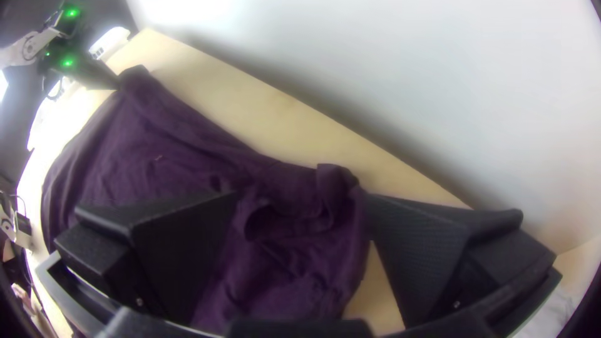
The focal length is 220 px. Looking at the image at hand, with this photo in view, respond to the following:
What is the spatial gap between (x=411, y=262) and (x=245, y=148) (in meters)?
0.236

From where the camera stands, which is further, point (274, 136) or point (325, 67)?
point (325, 67)

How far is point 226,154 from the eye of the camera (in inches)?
10.21

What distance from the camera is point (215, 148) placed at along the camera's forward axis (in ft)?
0.863

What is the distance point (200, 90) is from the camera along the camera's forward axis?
32.5 centimetres

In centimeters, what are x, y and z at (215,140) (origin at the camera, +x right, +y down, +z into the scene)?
(-11.3, -0.4, 27.0)

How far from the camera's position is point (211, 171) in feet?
0.815

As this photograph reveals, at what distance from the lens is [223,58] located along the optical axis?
573mm

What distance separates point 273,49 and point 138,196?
0.378 meters

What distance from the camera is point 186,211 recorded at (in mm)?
64

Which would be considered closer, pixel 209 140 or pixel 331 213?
pixel 331 213

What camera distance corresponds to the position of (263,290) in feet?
0.601

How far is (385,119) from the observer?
382mm

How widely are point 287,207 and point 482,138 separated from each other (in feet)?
1.056

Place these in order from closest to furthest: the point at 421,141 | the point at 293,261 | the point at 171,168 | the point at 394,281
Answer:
the point at 394,281 → the point at 293,261 → the point at 171,168 → the point at 421,141

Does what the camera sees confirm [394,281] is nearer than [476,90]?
Yes

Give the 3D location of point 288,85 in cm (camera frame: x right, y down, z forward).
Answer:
(-2.8, -13.4, 48.6)

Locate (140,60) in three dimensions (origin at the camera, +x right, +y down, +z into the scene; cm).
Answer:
(-38.8, -20.1, 38.3)

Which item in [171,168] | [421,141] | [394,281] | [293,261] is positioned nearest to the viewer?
[394,281]

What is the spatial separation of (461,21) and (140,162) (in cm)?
46.8

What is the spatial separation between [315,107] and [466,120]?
321 millimetres

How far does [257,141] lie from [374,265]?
210 mm

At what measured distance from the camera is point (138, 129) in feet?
0.912
